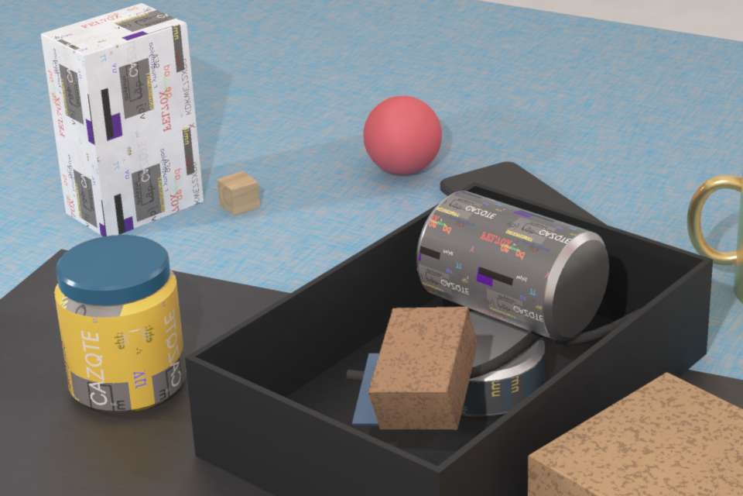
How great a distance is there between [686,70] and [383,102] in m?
0.353

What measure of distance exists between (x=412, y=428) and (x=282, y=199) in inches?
16.65

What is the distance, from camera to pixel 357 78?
161.5 cm

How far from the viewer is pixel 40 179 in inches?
56.94

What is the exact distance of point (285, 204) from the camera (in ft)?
4.548

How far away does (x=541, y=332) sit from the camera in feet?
3.554

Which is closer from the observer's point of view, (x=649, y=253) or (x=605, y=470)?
(x=605, y=470)

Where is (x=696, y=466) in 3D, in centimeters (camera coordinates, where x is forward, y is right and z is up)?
(95.2, 18.4, -12.4)

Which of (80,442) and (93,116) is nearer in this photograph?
(80,442)

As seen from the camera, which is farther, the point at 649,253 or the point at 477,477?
the point at 649,253

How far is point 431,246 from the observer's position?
1.112 metres

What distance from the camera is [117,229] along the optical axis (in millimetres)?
1347

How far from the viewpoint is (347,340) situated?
1.166 metres

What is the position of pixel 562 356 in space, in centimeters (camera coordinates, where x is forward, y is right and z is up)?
(116.2, 13.2, -7.5)

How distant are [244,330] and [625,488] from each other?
0.275 metres

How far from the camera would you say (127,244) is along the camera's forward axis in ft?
3.697

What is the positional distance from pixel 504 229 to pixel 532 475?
18.6 cm
